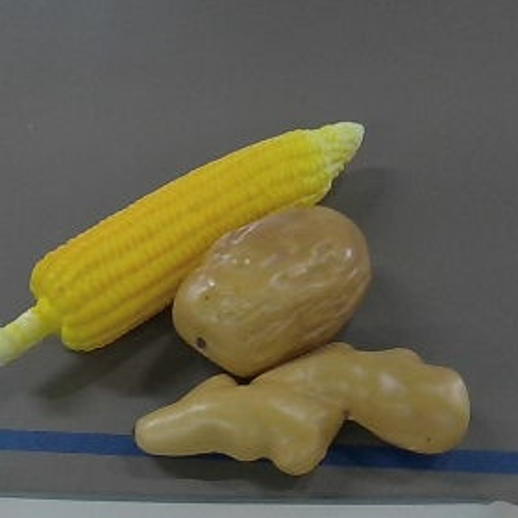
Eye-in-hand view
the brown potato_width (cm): 5.9
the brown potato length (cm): 8.8
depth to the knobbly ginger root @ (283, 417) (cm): 34.1
